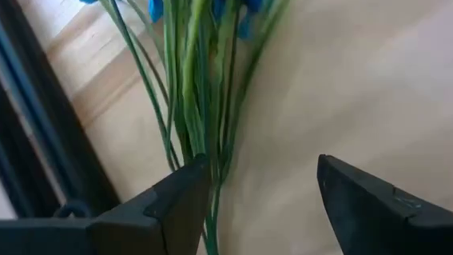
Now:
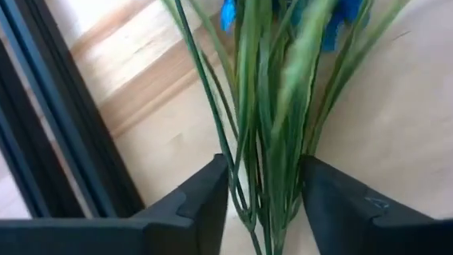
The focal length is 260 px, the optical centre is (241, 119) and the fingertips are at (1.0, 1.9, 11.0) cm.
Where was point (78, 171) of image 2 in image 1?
[53, 160]
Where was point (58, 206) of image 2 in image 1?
[37, 195]
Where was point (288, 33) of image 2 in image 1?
[213, 27]
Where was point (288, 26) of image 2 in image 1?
[212, 20]
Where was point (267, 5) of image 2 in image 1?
[185, 0]
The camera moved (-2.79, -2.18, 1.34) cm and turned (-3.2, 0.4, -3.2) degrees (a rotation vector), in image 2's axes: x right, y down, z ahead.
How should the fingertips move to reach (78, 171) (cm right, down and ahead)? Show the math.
Match in image 1: (53, 160)
Lens distortion: small
Without the rotation = (53, 160) rotated by (3.2, -0.4, 3.2) degrees = (50, 135)
Parallax in y = 135 − 171 = -36 px
Pixels from centre = 135 − 119 = 16 px
Depth = (focal length × move down − pixels from centre × move ahead) ÷ parallax = (260 × (-2.18) − 16 × 1.34) ÷ (-36) = (-566.8 − 21.44) ÷ (-36) = -588.24 ÷ (-36) = 16.3 cm
Right of the camera = (x − centre x) × depth ÷ focal length = (78 − 241) × 16.3 ÷ 260 = -10.2 cm
Down from the camera = (y − centre y) × depth ÷ focal length = (171 − 119) × 16.3 ÷ 260 = 3.3 cm
From the fingertips = (right, down, depth) − fingertips = (-10.2, 3.3, 16.3) − (1.0, 1.9, 11.0) = (-11.2, 1.4, 5.3) cm
Between the fingers? no
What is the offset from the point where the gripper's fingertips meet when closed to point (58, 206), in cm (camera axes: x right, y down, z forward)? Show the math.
Match in image 1: (37, 195)
Lens distortion: small
Without the rotation = (37, 195) rotated by (3.2, -0.4, 3.2) degrees = (33, 168)
Parallax in y = 168 − 206 = -38 px
Pixels from centre = 168 − 119 = 49 px
Depth = (focal length × move down − pixels from centre × move ahead) ÷ parallax = (260 × (-2.18) − 49 × 1.34) ÷ (-38) = (-566.8 − 65.66) ÷ (-38) = -632.46 ÷ (-38) = 16.6 cm
Right of the camera ≈ -11.8 cm
Down from the camera ≈ 5.7 cm
From the fingertips = (right, down, depth) − fingertips = (-11.8, 5.7, 16.6) − (1.0, 1.9, 11.0) = (-12.8, 3.8, 5.6) cm
Between the fingers? no
